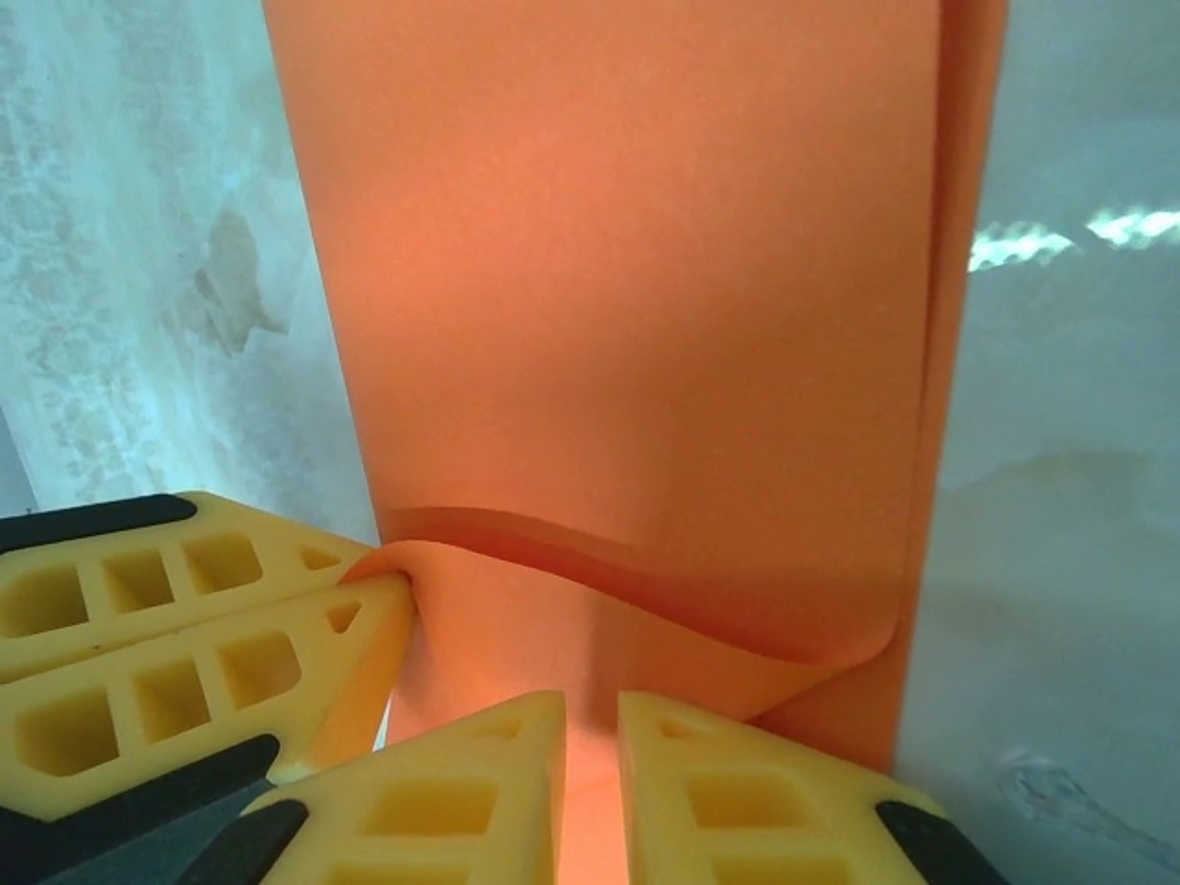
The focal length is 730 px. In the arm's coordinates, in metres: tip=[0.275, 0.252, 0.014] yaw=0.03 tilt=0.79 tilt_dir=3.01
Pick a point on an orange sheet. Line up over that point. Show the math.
Orange sheet: at (640, 244)
Where the gripper would land: (604, 718)
Offset right in the picture ≈ 0.005 m
Offset up in the picture ≈ 0.060 m
Picture right, in the arm's axes = (cos(yaw), sin(yaw)) = (cos(0.03), sin(0.03)) = (1.000, 0.030)
Picture up, in the arm's axes = (-sin(yaw), cos(yaw)) = (-0.030, 1.000)
Move = offset right × picture right + offset up × picture up = 0.005 × (1.000, 0.030) + 0.060 × (-0.030, 1.000) = (0.003, 0.060) m
Goal = tip + move = (0.275, 0.252) + (0.003, 0.060) = (0.278, 0.312) m
Length of the move = √(0.003² + 0.060²) = 0.060 m
Lined up before moving (within 0.02 m)? 0.060 ≥ 0.02, so no
